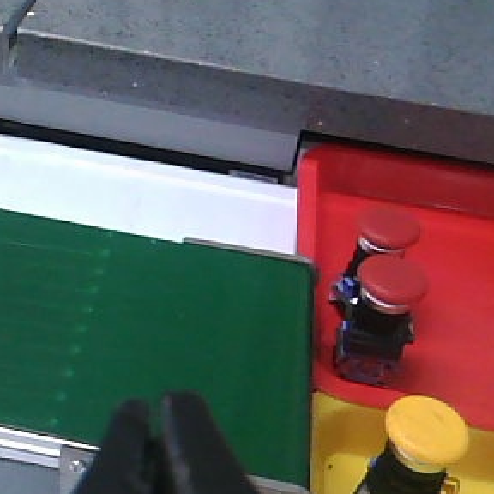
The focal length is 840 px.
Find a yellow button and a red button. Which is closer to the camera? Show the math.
Yellow button: at (426, 431), depth ≈ 38.4 cm
Red button: at (395, 282), depth ≈ 46.2 cm
Depths: 38.4 < 46.2
Answer: yellow button
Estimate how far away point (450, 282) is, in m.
0.582
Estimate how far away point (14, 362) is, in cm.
40.2
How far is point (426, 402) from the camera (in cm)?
39.8
